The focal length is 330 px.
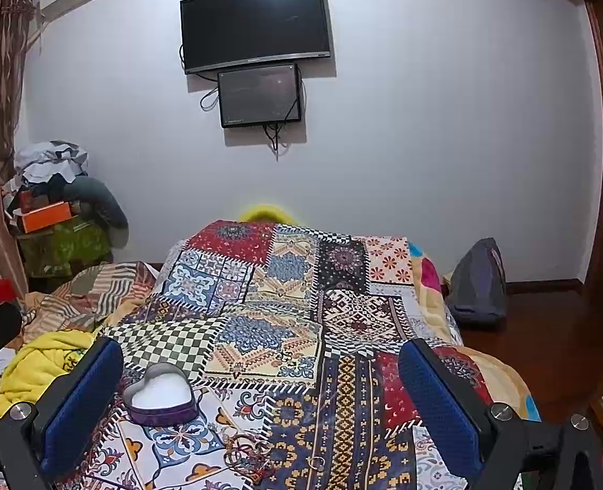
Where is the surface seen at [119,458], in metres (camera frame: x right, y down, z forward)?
(-0.207, 0.257, 0.281)

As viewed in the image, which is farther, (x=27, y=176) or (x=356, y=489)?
(x=27, y=176)

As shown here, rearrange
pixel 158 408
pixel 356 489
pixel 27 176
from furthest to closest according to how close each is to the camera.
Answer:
pixel 27 176 > pixel 158 408 > pixel 356 489

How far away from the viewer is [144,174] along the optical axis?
5.507ft

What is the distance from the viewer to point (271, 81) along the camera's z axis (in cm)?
139.8

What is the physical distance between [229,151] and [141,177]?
55.5 cm

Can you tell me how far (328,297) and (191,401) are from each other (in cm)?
49.5

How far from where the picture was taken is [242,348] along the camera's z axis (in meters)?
0.48

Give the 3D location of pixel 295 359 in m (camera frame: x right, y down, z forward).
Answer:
(-0.006, 0.172, 0.475)

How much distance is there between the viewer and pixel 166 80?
4.875 ft

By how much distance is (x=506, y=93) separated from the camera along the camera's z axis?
134.6cm

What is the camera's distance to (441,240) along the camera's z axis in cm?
166.6

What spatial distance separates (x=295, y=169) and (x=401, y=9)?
1.04m

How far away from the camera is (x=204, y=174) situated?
1.66 m

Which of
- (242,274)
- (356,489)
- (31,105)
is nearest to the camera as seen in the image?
(356,489)

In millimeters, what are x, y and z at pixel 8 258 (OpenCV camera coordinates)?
(-1680, 70, 1319)

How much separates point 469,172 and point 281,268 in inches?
47.97

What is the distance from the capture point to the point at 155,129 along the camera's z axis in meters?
1.58

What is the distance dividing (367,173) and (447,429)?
1591mm

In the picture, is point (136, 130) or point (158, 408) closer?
point (158, 408)

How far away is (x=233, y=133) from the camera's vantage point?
1576mm

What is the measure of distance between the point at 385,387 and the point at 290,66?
1.41 metres
